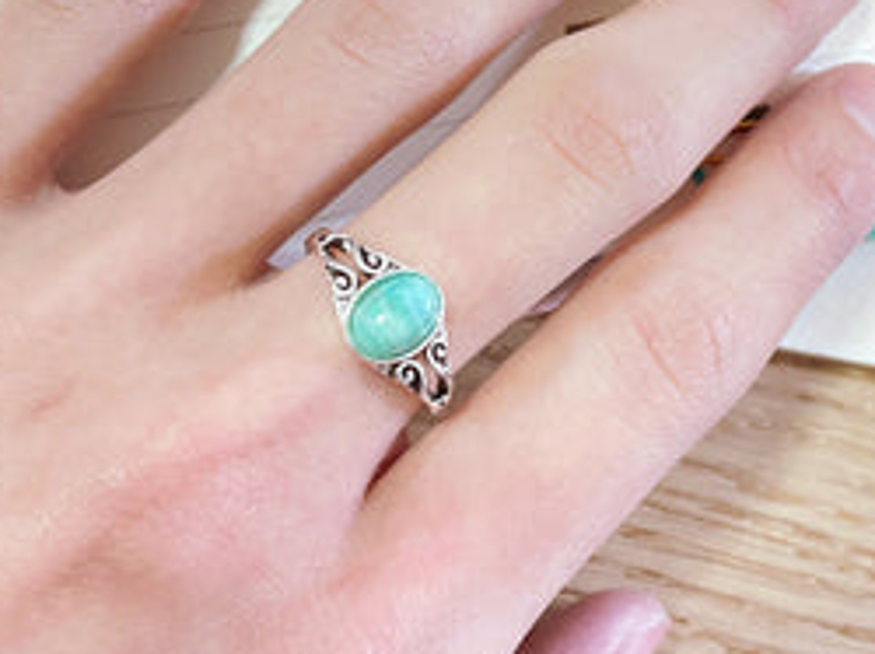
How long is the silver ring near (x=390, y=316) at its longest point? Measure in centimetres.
1.8 cm
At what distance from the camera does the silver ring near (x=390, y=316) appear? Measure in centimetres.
19.8 cm
